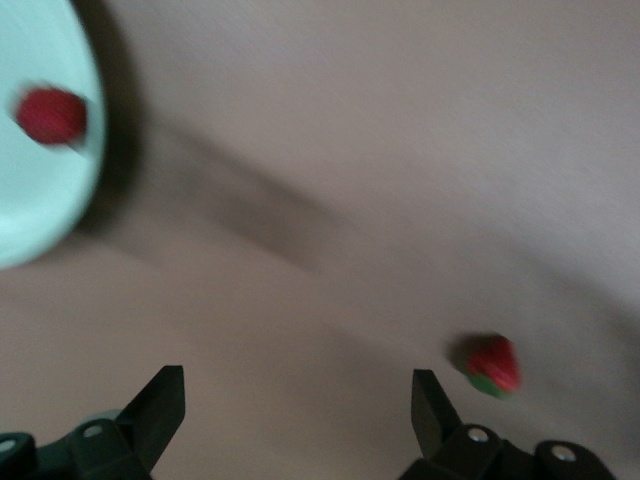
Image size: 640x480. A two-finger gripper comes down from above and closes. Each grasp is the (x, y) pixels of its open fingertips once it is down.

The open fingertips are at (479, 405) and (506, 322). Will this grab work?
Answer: Yes

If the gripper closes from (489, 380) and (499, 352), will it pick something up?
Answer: No

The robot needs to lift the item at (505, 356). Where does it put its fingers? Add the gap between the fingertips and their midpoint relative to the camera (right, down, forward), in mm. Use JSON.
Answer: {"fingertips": [[451, 382], [528, 346]], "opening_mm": 55, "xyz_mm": [111, 81, 258]}

